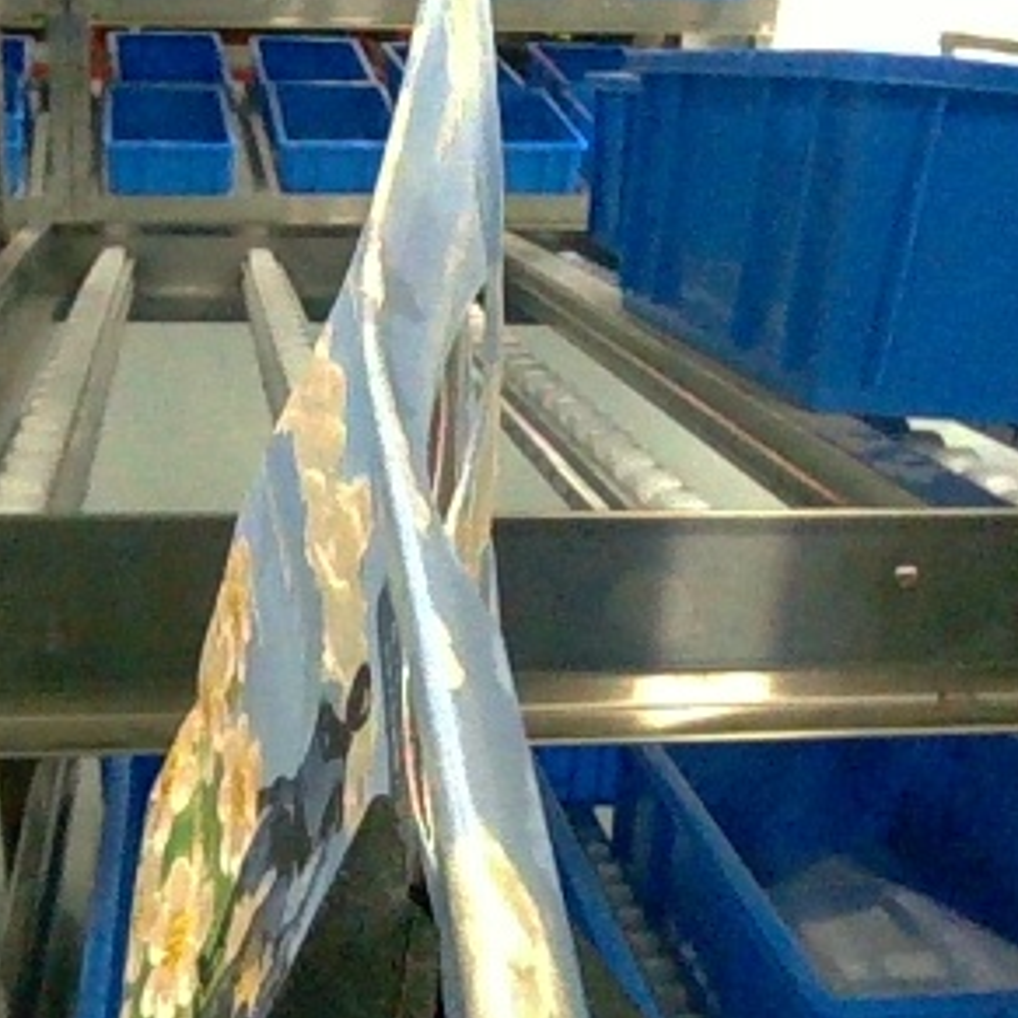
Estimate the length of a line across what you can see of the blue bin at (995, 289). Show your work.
True span ≈ 17.1 cm
Edge pixels: (987, 418), (1009, 69)
Apparent span = √((1009 − 987)² + (418 − 69)²) = 350 px
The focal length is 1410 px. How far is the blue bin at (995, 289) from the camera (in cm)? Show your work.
Distance from the camera = focal length × true span ÷ apparent span = 1410 × 17.1 ÷ 350 = 68.9 cm
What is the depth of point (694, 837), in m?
1.098
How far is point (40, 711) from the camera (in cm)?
55.4
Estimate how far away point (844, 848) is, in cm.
134.7
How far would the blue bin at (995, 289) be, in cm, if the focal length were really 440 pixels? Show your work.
Distance from the camera = focal length × true span ÷ apparent span = 440 × 17.1 ÷ 350 = 21.5 cm
